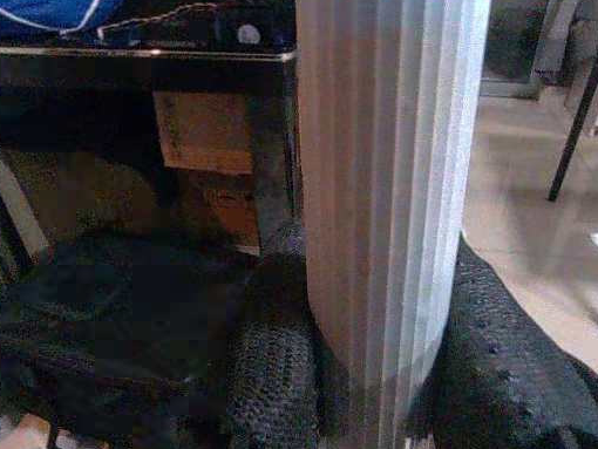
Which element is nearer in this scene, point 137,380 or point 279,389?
point 279,389

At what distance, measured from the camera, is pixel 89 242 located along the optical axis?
109.6cm

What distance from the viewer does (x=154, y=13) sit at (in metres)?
0.960

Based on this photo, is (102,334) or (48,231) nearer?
(102,334)

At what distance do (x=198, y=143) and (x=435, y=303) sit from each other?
3.018 ft

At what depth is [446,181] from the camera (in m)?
0.059

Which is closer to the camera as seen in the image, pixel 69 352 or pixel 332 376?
pixel 332 376

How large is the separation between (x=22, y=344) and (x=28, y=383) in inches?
3.36

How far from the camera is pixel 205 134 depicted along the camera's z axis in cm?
92.4

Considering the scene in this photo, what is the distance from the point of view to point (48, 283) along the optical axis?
0.998 m

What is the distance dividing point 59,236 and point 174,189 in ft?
1.464

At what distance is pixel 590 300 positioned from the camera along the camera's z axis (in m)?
1.221

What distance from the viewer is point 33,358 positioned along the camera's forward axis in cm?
88.1

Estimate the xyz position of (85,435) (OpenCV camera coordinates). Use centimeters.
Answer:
(-41.5, 41.0, 95.9)

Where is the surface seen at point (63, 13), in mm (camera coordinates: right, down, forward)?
(-400, -360, 813)

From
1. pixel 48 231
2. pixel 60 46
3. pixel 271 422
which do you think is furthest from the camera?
pixel 48 231

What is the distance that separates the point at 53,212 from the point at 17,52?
54.6 cm

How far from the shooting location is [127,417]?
2.928 feet

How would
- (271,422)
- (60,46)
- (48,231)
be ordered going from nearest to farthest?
(271,422) < (60,46) < (48,231)

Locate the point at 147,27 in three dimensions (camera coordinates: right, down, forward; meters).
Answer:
(-0.278, -0.362, 0.869)

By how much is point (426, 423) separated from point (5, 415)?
1.163 metres

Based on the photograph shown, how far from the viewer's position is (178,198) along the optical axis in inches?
42.01
